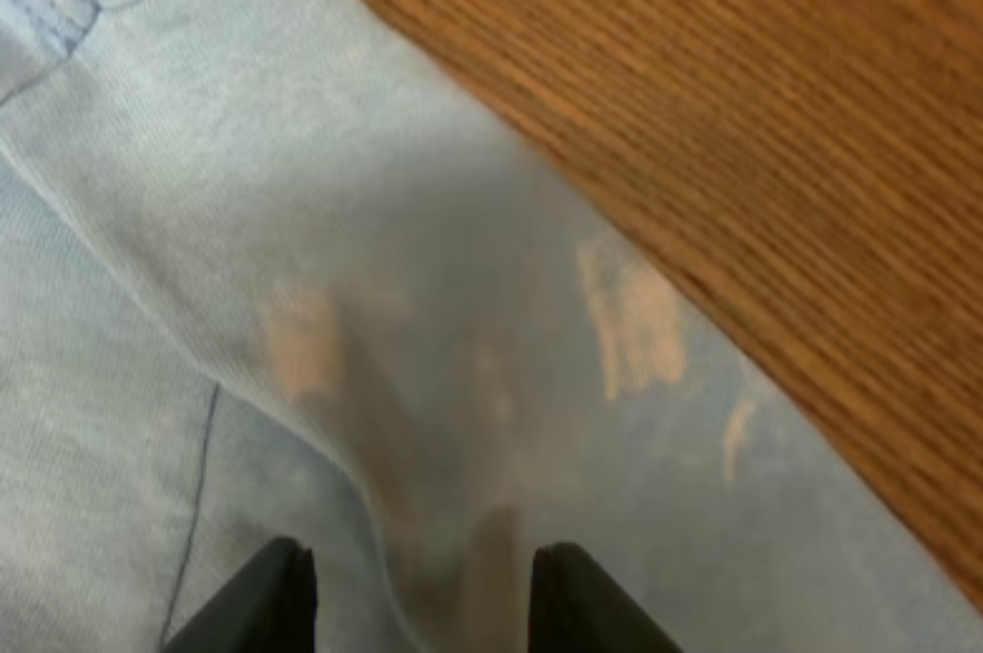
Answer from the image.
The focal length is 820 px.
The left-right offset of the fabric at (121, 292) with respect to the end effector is 4.4 centimeters to the left.
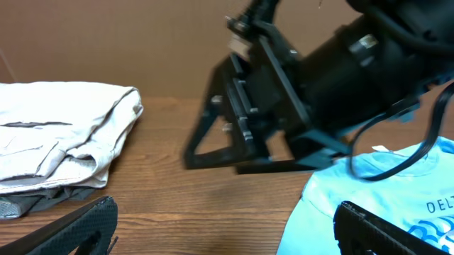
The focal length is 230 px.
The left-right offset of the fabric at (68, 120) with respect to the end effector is 24.5 centimeters to the left.
